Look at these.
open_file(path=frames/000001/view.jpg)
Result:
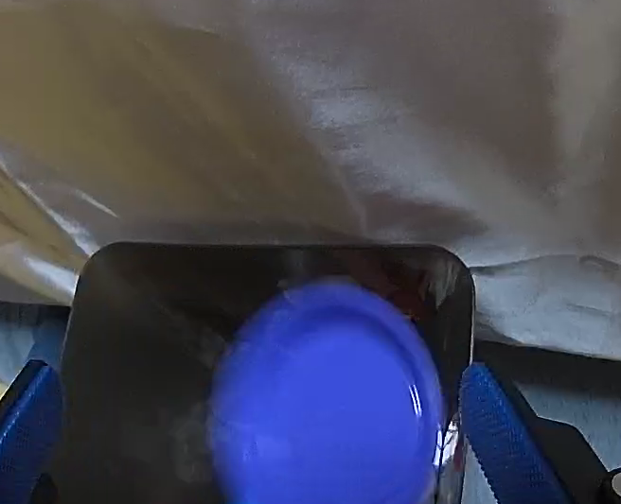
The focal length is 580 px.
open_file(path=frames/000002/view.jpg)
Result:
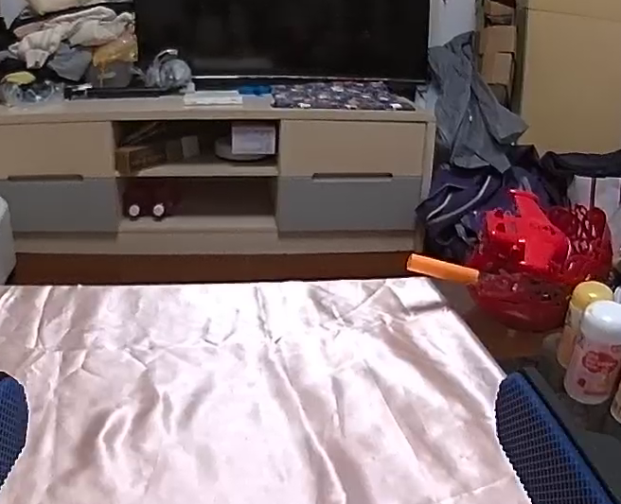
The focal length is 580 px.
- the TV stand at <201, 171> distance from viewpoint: 178.0 cm
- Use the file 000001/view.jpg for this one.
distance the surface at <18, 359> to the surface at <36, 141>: 41.1 cm
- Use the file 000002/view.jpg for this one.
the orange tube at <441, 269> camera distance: 71.9 cm
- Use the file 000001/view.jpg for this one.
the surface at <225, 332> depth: 25.2 cm
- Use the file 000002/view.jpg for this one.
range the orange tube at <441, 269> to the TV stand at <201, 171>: 120.6 cm
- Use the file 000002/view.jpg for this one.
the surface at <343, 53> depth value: 201.6 cm
